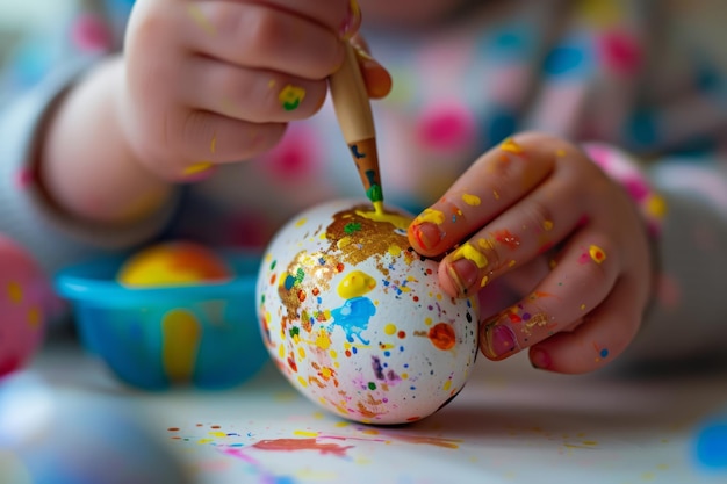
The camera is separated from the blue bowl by 346 mm.
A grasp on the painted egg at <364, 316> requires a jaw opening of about 47 mm.
